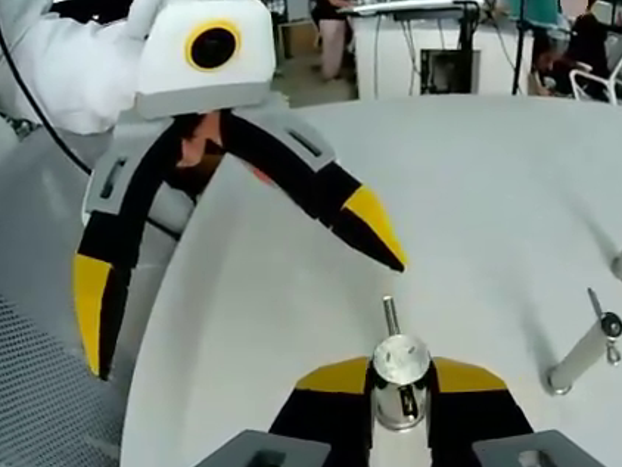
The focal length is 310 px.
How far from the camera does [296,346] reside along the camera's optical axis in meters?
0.177

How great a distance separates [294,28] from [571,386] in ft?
16.976

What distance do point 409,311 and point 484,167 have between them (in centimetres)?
19.5

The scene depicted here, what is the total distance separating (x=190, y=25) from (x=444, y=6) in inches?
21.18

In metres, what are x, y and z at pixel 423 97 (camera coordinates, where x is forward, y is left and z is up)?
(0.462, -0.181, 0.229)

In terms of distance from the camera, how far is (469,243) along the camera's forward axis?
0.208m

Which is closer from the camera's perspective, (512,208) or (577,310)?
(577,310)

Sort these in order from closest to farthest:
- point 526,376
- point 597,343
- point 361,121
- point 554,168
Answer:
1. point 597,343
2. point 526,376
3. point 554,168
4. point 361,121

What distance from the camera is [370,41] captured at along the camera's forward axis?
170.4 cm

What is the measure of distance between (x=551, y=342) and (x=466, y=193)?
15.8 centimetres

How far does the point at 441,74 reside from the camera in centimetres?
212.1

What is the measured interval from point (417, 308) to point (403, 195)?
0.398ft

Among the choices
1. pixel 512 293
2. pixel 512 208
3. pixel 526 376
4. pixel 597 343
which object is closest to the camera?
pixel 597 343

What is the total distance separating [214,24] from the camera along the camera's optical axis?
0.370ft

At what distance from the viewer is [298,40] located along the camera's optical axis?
4226mm

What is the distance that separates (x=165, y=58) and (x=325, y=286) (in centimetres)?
16.7

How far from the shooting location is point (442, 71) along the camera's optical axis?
2.100 metres

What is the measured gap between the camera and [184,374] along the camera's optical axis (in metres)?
0.174

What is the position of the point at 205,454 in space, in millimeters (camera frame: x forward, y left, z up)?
(133, 66, -119)

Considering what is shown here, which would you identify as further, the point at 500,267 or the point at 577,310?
the point at 500,267

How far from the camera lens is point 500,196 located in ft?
0.789

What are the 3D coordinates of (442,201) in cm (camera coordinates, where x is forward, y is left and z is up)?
(25.1, -11.3, 2.8)

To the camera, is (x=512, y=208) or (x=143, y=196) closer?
(x=143, y=196)
